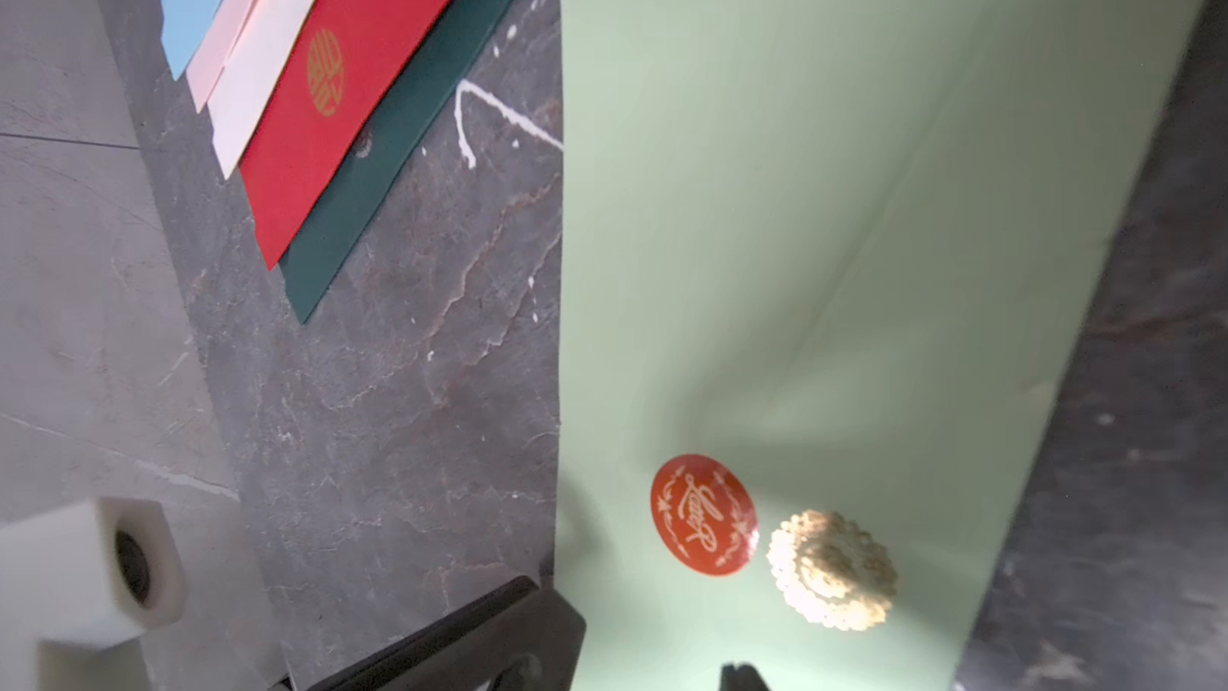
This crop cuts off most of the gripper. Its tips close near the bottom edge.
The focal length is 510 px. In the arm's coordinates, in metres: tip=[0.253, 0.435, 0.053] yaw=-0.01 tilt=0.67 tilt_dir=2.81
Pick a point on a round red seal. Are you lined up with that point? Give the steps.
Round red seal: pixel (704, 514)
Where the gripper would land if lowered vertically: (739, 582)
Offset right in the image: about -0.010 m
Offset up in the image: about 0.015 m
Image right, in the arm's axes = (cos(yaw), sin(yaw)) = (cos(-0.01), sin(-0.01)) = (1.000, -0.010)
Image up, in the arm's axes = (-sin(yaw), cos(yaw)) = (0.010, 1.000)
Move = offset right * image right + offset up * image up = -0.010 * (1.000, -0.010) + 0.015 * (0.010, 1.000) = (-0.010, 0.015) m
Goal = tip + move = (0.253, 0.435) + (-0.010, 0.015) = (0.243, 0.450) m
Distance to move = sqrt((-0.010)^2 + 0.015^2) = 0.018 m
Lined up (within 0.02 m)? 0.018 < 0.02, so yes
